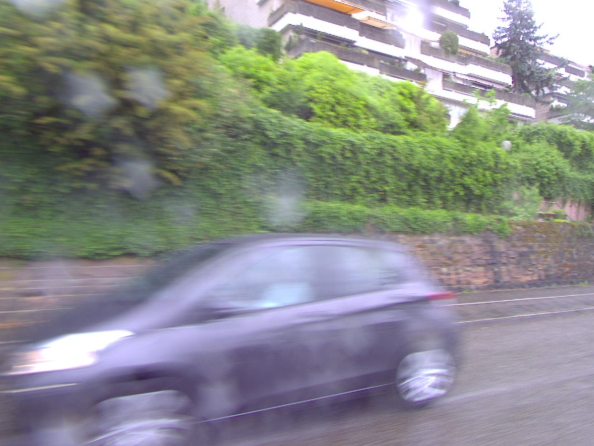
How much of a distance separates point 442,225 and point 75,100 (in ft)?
29.8

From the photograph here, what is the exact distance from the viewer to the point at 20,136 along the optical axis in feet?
27.1

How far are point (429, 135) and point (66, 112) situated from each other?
9.38 metres

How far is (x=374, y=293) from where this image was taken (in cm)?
403

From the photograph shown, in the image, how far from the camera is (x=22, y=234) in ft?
25.2

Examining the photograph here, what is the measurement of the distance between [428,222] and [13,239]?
925 centimetres

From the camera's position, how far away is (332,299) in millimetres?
3634

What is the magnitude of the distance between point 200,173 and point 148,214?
1.35m

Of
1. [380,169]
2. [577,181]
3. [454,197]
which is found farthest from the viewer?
[577,181]

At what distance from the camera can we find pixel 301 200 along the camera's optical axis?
1077 centimetres

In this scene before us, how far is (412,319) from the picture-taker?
4154mm

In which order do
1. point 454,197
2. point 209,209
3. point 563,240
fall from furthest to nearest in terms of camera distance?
1. point 563,240
2. point 454,197
3. point 209,209

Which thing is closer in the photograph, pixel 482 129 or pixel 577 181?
pixel 482 129

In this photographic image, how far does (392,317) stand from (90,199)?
656cm

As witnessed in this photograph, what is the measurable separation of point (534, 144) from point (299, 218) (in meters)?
12.9

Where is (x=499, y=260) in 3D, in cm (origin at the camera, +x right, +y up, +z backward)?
(574, -103, -1391)

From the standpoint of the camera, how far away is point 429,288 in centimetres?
448

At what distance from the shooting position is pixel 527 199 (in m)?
15.3

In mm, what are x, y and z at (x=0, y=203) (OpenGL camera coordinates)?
(-4897, 304, -7980)

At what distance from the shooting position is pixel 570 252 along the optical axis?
15.8 m

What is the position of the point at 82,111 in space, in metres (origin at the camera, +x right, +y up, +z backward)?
(-3.44, 1.73, -7.83)

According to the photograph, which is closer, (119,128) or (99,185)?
(119,128)
